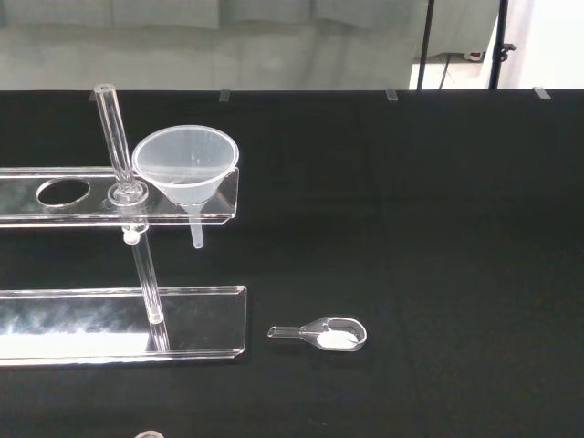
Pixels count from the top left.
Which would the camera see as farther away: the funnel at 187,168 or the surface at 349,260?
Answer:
The surface at 349,260.
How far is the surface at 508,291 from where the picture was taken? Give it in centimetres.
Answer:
About 67.3 centimetres.
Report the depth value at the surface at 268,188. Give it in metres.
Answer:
About 0.821 metres.
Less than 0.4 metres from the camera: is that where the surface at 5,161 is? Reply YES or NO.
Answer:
NO.
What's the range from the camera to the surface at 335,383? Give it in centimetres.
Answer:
About 57.1 centimetres.
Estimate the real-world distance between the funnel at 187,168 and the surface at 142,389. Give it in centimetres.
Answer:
About 22.9 centimetres.
